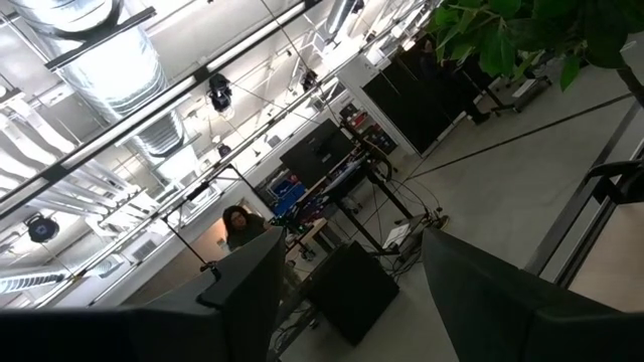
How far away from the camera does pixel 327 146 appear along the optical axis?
9.505ft

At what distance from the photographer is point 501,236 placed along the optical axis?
7.034 ft

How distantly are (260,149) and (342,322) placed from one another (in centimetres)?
269.3

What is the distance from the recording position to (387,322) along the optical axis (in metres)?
2.353

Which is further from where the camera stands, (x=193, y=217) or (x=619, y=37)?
(x=193, y=217)

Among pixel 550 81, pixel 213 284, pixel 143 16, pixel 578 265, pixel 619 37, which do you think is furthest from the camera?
pixel 550 81

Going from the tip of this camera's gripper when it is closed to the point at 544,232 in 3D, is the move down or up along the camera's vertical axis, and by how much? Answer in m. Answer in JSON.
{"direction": "down", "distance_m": 0.264}

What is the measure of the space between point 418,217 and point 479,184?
629 millimetres

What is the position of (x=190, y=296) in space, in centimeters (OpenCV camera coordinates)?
(-2.6, 2.1, 6.2)

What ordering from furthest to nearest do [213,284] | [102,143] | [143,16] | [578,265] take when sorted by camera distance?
[102,143] > [143,16] > [578,265] > [213,284]

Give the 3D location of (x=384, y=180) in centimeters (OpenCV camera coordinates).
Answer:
(56.4, -3.5, 308.4)

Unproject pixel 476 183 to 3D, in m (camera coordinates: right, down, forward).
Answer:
(1.418, -0.006, 3.045)

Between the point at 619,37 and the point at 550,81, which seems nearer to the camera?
the point at 619,37

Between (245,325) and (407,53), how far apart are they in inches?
188.22

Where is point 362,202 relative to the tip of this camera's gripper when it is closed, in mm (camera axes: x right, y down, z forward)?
(466, 214, 4023)

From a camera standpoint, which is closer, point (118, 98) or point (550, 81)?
point (118, 98)

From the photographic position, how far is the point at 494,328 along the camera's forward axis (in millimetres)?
68

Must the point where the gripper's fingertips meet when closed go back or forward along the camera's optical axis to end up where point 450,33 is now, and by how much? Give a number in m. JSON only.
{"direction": "forward", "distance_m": 0.202}

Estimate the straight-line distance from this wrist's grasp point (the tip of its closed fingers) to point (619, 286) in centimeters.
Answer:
22.7

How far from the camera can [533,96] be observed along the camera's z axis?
369.1cm

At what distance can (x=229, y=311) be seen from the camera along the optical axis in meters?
0.060

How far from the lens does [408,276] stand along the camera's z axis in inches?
105.63

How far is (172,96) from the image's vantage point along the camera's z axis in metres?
2.620

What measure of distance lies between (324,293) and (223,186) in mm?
2380

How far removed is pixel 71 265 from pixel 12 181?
186.6 centimetres

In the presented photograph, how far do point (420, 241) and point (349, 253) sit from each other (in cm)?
73.8

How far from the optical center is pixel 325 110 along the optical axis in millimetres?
4572
